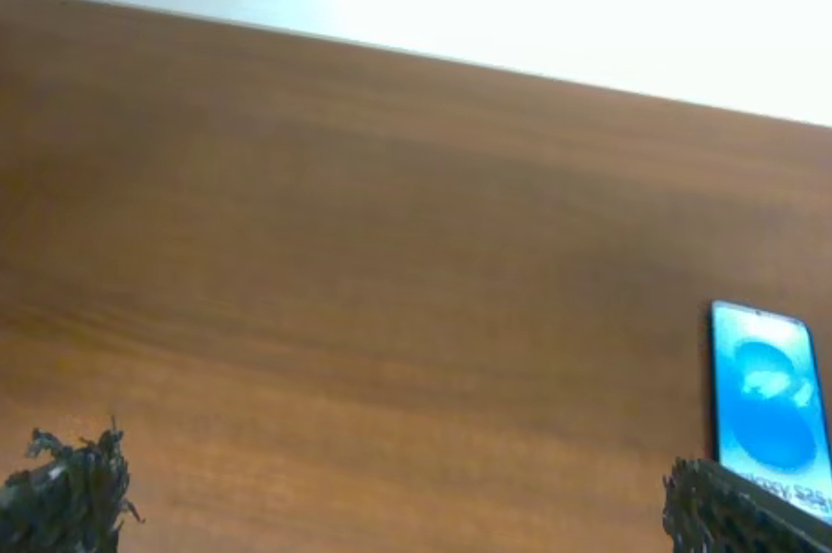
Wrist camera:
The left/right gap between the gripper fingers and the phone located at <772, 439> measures 25.0 centimeters right.
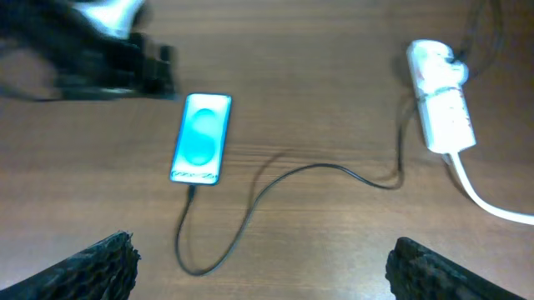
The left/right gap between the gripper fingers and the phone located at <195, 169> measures 11.1 centimeters left.
